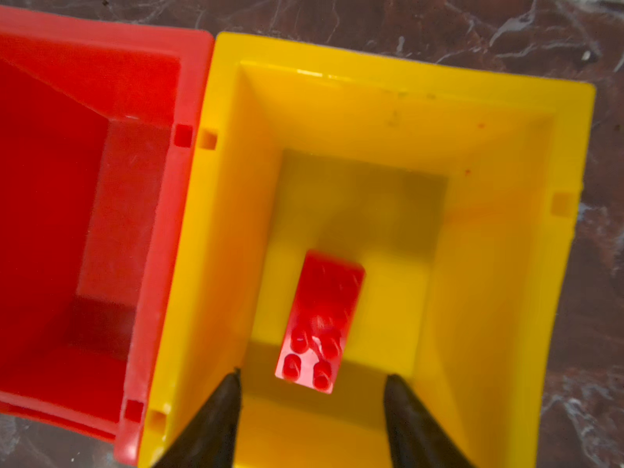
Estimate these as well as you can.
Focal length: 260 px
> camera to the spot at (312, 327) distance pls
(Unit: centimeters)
about 12.6 cm
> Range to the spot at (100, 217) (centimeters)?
about 17.3 cm
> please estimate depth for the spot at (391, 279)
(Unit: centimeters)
about 15.5 cm
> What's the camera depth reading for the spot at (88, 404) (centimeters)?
about 13.1 cm
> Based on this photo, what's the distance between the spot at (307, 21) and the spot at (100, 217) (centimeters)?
about 17.9 cm
